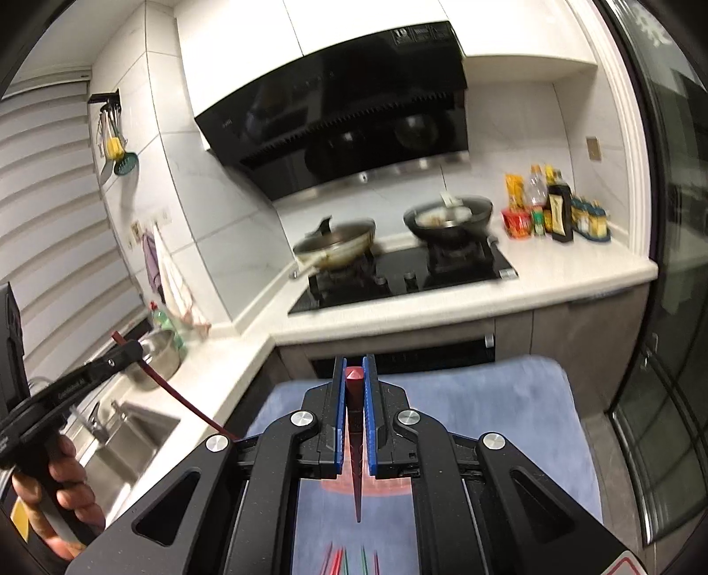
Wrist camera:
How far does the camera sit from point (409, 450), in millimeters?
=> About 66 millimeters.
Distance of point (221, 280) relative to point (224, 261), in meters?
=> About 0.07 meters.
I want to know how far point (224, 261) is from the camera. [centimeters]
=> About 87 centimeters.
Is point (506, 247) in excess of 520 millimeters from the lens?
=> Yes.
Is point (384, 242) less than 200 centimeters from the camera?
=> Yes.
